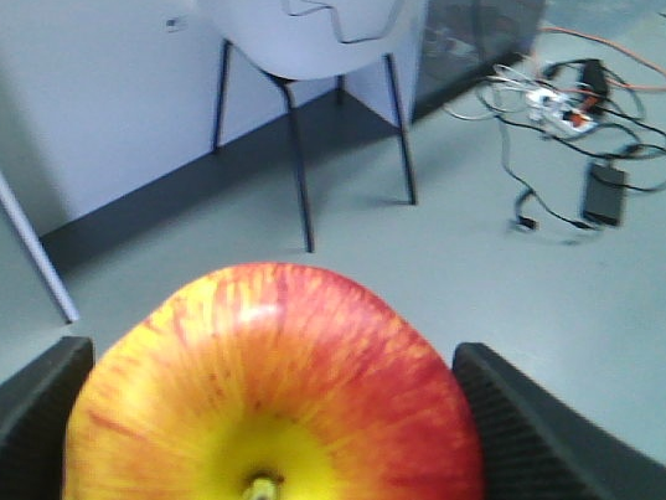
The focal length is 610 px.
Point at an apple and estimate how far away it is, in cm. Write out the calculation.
Pixel: (273, 412)
Edge pixels: (76, 405), (466, 405)
Size in the image = 466 - 76 = 390 px
Physical size ≈ 6.4 cm
Distance from the camera = focal length * physical size / size in the image = 610 * 6.4 / 390 = 10.0 cm
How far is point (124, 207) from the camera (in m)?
1.811
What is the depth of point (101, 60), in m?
1.492
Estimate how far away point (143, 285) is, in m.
1.625
